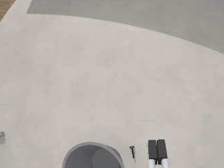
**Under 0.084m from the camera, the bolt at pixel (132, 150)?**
nope

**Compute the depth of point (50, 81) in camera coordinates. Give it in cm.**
25.6cm

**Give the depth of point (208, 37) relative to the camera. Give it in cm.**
24.4cm

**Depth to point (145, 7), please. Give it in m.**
0.281m

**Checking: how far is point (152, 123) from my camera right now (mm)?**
210mm

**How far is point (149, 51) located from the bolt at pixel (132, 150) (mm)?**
160mm

